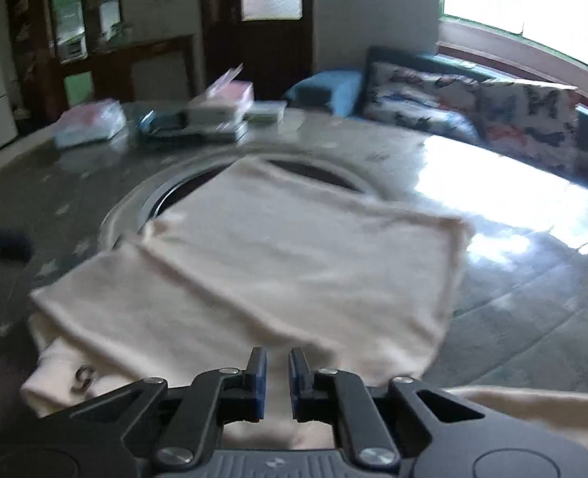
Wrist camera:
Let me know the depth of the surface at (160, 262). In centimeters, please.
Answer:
25.5 cm
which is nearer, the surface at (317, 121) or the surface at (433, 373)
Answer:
the surface at (433, 373)
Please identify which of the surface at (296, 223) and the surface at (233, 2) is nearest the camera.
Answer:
the surface at (296, 223)
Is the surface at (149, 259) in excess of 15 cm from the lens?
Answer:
yep
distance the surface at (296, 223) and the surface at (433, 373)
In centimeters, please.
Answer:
18.7 cm
